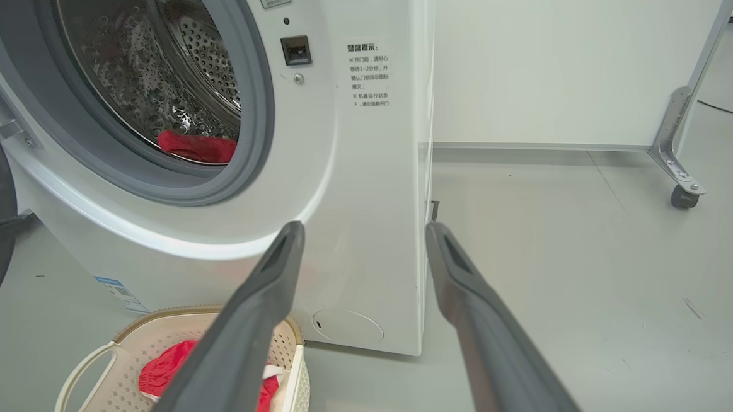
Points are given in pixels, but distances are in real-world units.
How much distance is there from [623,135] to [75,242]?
115.1cm

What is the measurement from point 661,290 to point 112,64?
3.245 ft

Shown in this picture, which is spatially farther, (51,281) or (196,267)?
(51,281)

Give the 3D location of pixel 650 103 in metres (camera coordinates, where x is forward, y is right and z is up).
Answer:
(0.711, 0.653, 0.236)

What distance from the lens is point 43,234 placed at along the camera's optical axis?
0.84m

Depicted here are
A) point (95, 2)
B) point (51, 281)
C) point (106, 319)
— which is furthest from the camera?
point (51, 281)

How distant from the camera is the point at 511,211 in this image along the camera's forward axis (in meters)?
0.74

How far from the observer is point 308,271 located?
0.37 metres

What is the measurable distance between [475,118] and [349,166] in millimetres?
655

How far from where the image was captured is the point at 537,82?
0.73m

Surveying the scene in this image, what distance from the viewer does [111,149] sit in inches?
14.45

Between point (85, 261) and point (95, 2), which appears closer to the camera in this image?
point (95, 2)

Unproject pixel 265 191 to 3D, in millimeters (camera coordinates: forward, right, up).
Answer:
(329, -108, 16)

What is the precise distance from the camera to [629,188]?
0.76 meters

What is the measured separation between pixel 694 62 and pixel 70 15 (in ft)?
3.59

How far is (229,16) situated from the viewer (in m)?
0.22

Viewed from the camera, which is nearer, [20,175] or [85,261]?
[20,175]

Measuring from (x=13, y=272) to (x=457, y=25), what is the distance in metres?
1.26

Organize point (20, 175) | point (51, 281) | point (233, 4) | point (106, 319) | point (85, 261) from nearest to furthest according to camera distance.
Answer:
point (233, 4) → point (20, 175) → point (85, 261) → point (106, 319) → point (51, 281)

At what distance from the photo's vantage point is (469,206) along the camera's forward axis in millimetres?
763

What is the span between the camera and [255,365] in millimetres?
64

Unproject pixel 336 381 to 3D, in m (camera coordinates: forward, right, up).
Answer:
(0.464, -0.044, -0.263)

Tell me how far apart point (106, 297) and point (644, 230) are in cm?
115.8
